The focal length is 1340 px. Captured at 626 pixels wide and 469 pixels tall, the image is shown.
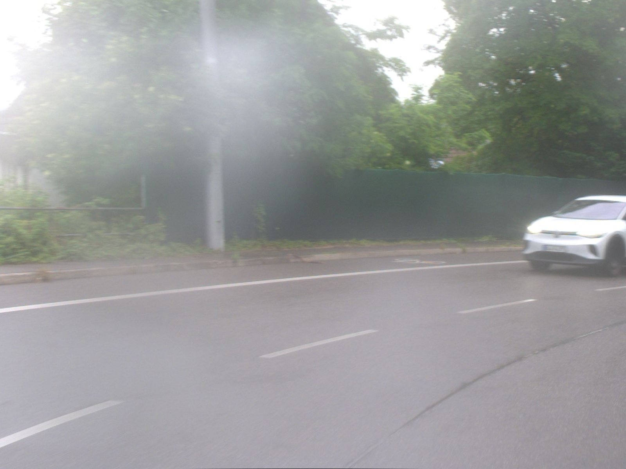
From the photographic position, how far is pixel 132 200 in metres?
25.5

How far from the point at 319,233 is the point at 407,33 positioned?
4.81 metres

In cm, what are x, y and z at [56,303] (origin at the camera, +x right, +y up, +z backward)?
(-318, -86, -1661)

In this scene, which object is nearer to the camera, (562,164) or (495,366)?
(495,366)

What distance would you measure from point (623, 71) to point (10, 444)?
3511 cm

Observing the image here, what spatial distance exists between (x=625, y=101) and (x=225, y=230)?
60.3ft

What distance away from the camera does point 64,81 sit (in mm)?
27033

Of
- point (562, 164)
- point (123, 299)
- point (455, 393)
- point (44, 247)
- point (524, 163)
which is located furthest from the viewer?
point (562, 164)

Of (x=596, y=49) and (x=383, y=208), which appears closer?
(x=383, y=208)

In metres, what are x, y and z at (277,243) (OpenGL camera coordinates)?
(-0.75, -0.19, -28.15)

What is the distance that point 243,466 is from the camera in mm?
7633

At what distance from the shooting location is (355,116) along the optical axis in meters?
28.8

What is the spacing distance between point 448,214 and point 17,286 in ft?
57.0

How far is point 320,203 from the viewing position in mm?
29956

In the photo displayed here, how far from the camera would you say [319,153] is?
29.7 metres

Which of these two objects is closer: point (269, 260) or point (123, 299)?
point (123, 299)

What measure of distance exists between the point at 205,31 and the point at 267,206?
13.0 ft

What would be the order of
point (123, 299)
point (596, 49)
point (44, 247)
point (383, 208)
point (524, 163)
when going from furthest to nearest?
point (524, 163) > point (596, 49) > point (383, 208) > point (44, 247) > point (123, 299)

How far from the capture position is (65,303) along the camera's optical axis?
16633 millimetres

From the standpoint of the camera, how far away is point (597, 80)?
39689mm

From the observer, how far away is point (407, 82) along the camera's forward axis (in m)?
29.0

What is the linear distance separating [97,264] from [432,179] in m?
13.7

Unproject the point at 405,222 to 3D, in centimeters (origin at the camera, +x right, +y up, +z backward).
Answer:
(225, 28, -3265)
